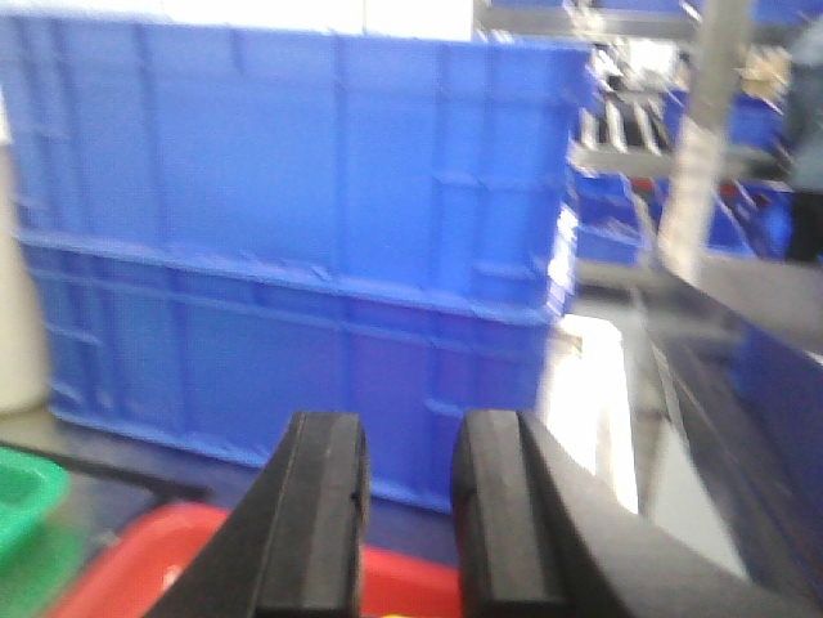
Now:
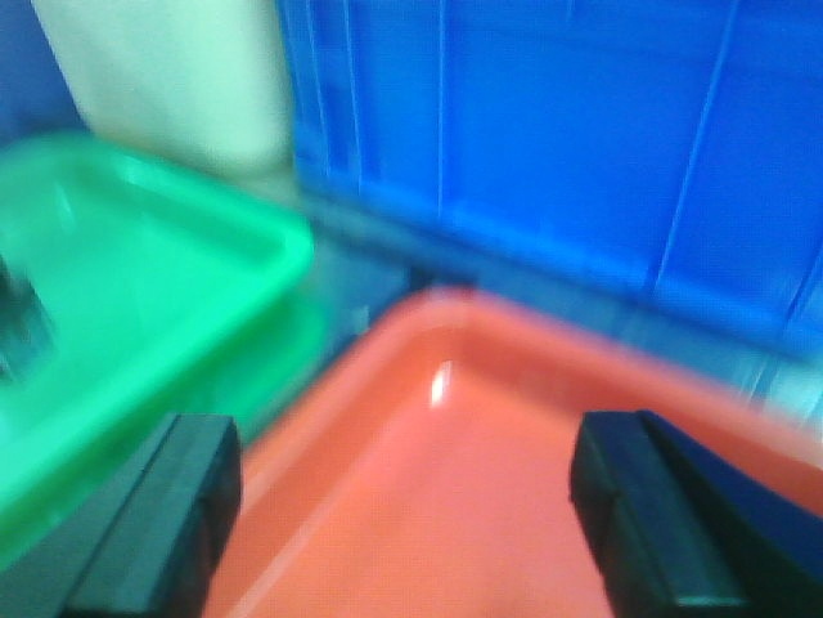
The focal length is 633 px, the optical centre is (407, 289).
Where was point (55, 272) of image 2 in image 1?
out of view
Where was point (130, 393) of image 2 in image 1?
out of view
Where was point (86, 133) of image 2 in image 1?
out of view
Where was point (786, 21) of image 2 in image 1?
[365, 309]
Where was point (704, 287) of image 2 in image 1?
hidden
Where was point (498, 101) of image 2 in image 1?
[213, 354]
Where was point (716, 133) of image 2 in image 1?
[347, 370]
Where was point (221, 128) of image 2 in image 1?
out of view
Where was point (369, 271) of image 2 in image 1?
[118, 492]
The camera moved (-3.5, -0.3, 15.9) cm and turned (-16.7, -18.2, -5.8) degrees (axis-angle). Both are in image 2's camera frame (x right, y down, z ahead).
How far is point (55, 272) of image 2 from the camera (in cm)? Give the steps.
In image 1: out of view, so can't triangulate
Estimated depth ≈ 39.2 cm
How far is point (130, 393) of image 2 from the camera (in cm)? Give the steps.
In image 1: out of view, so can't triangulate
Estimated depth ≈ 26.8 cm
